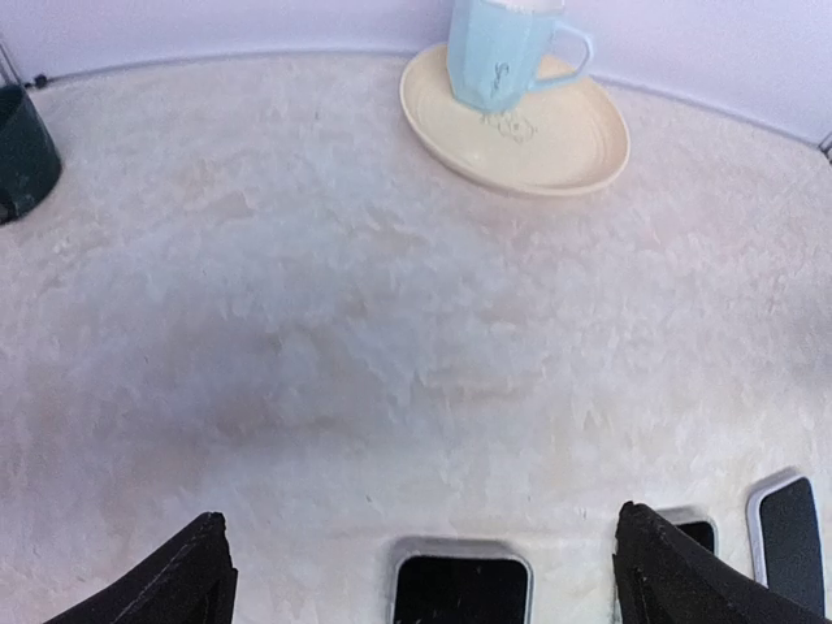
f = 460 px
1. Side offset from my fingertips to the phone at column 440, row 590 (cm)? Use a full sentence.
The left-right offset of the phone at column 440, row 590 with respect to the end effector is 1.1 centimeters right.
2. For the TCP to reach the pale blue mug, what translation is needed in the TCP frame (cm)? Use a full sentence.
To bring the fingertips to the pale blue mug, the gripper must move 5.9 centimeters right, 13.6 centimeters up and 28.4 centimeters forward.
3. What is the projected distance from the fingertips to the phone at column 440, row 590 along the approach direction (cm)? Use a full sentence.
The fingertips would draw level with the phone at column 440, row 590 after a forward move of 6.0 centimeters.
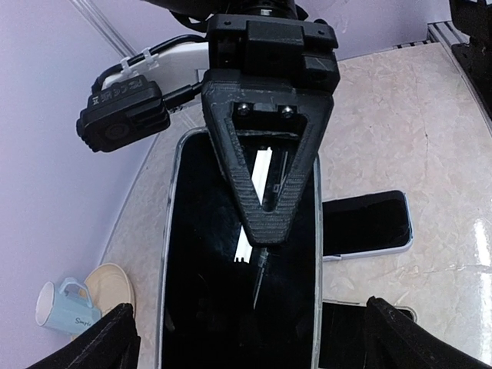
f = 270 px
4. Side offset from my fingertips to the mug (cm)? Use a full sentence.
The left-right offset of the mug with respect to the end effector is 29.3 centimeters left.
5. What is the projected distance from the fingertips to the mug along the approach direction (cm)? Use a full sentence.
The fingertips would draw level with the mug after a forward move of 15.9 centimeters.
